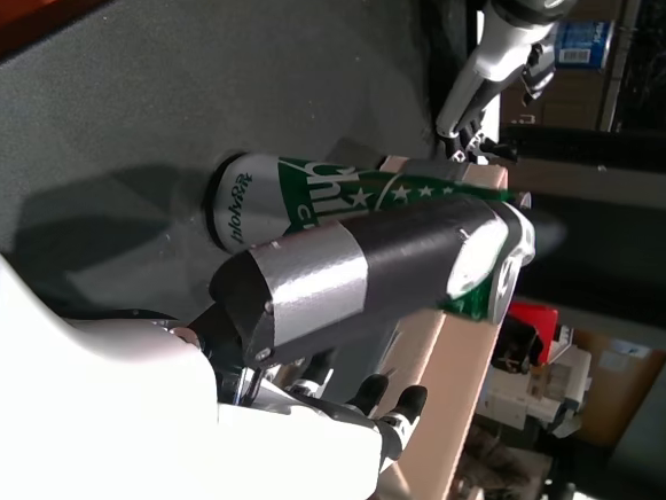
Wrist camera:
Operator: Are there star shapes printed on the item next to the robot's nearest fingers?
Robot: Yes, there are white stars printed on it.
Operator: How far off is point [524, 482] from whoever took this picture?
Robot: 1993 millimetres
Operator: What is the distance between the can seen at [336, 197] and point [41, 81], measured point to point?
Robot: 105 millimetres
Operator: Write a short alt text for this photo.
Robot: Robot hand beside a green and white can
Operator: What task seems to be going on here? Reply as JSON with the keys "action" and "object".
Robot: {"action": "grasping", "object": "green and white can"}
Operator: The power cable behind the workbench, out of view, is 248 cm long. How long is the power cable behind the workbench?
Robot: The power cable is 248 cm long.
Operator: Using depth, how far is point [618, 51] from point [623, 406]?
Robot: 2785 millimetres
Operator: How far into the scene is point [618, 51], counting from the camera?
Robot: 2207 millimetres
